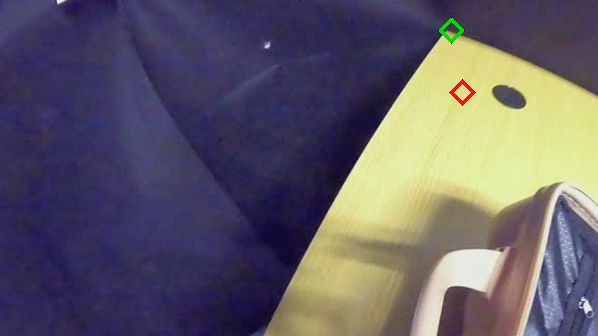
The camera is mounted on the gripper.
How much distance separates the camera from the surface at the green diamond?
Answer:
49.2 cm
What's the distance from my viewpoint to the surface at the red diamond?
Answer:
41.8 cm
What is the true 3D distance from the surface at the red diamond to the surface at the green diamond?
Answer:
17.3 cm
